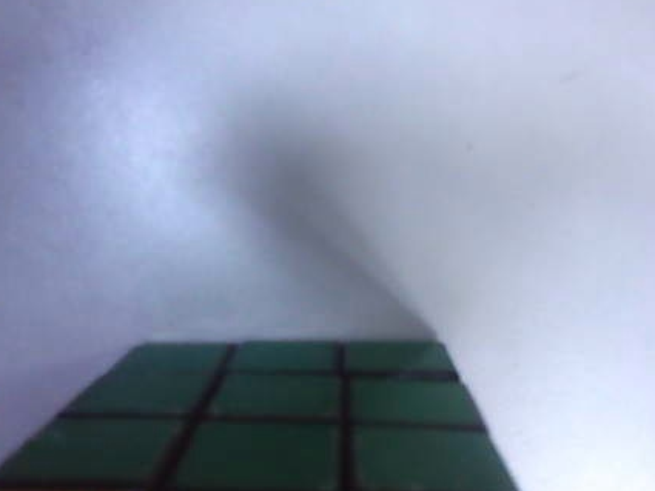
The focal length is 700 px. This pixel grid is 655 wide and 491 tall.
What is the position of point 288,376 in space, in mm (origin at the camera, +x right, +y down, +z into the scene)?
(-6, 21, 112)

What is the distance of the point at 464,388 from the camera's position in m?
0.107

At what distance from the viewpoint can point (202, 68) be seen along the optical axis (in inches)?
4.86

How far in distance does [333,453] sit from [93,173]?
0.231 feet

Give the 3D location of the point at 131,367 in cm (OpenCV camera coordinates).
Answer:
(-3.2, 2.0, 11.7)

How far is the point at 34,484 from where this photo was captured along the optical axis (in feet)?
0.249

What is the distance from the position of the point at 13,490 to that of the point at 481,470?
0.167 feet

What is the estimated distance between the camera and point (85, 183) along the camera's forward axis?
12.6cm

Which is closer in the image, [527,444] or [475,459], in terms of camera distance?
[475,459]

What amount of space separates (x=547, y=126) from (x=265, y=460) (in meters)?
0.079

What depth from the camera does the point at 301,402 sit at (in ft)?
0.330

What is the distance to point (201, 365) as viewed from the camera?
11.8 centimetres

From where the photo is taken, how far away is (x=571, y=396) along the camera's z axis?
13.3cm

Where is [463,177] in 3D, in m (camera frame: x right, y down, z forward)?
(0.025, -0.012, 0.127)

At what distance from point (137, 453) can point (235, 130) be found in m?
0.062

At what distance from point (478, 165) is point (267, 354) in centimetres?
5.1

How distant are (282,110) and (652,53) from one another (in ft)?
0.219

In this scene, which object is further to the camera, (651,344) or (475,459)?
(651,344)

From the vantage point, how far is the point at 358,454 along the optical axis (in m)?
0.083

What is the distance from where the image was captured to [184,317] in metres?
0.130
